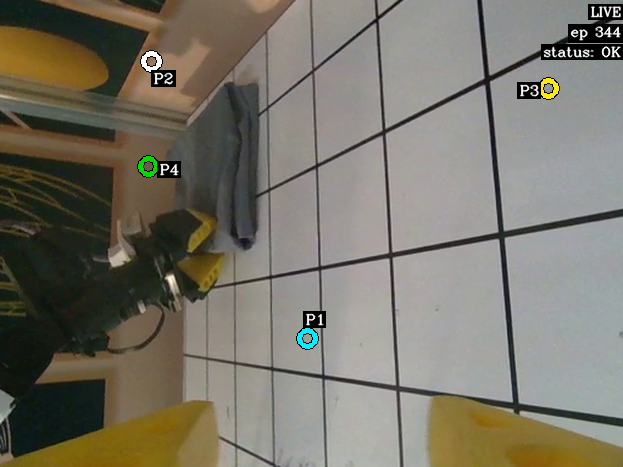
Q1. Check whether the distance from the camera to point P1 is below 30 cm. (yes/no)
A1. no

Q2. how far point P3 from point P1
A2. 29.8 cm

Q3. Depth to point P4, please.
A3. 84.6 cm

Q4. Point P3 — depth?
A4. 27.0 cm

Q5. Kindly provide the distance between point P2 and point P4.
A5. 20.7 cm

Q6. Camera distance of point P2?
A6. 69.5 cm

